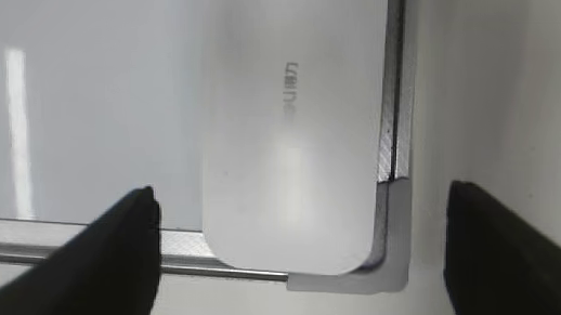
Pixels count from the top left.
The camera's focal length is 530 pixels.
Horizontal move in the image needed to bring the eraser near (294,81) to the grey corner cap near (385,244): right.
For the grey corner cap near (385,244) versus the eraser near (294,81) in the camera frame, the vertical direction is down.
